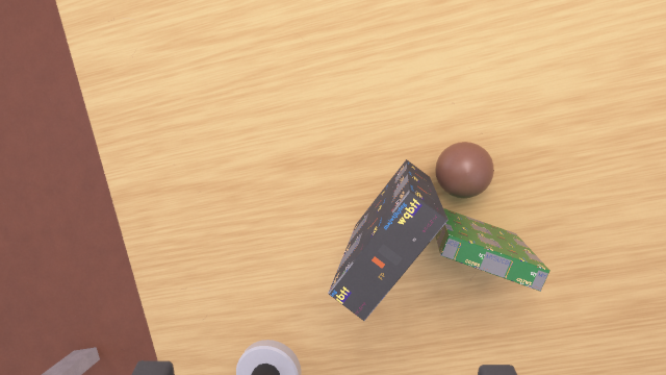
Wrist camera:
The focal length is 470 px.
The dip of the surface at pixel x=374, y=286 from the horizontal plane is 0 degrees.
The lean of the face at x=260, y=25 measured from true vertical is 90 degrees.
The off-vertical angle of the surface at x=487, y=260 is 90 degrees.
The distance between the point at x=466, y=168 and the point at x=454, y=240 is 10 centimeters.
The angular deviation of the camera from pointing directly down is 12 degrees.
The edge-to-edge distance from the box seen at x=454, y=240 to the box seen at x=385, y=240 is 3 centimeters.
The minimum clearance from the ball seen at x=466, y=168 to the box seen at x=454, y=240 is 2 centimeters.
